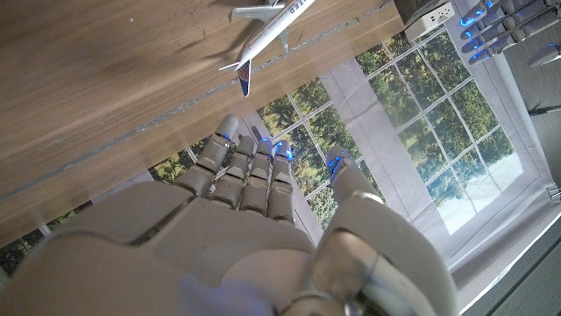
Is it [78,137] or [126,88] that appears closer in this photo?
[126,88]

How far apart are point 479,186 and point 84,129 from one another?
1056mm

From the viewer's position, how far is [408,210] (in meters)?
0.661

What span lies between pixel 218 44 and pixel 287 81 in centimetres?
28.7

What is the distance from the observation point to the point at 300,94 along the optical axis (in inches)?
23.91

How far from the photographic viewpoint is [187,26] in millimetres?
167

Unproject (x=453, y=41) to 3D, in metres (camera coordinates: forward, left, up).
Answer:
(0.721, -0.623, 0.418)

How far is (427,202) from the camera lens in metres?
0.674

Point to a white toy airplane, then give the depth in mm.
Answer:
(268, 35), 204 mm

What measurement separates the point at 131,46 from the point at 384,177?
0.683 metres

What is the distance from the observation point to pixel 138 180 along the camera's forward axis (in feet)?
1.690

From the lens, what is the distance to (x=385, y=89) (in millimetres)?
663

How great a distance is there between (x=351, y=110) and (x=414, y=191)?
13.23 inches

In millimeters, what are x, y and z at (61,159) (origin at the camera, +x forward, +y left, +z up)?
(248, 281, 7)

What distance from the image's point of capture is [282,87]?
20.00 inches

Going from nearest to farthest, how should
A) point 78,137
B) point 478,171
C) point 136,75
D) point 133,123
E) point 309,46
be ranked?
point 136,75 → point 78,137 → point 133,123 → point 309,46 → point 478,171

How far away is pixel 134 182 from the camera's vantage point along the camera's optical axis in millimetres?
513

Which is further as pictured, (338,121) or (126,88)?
(338,121)
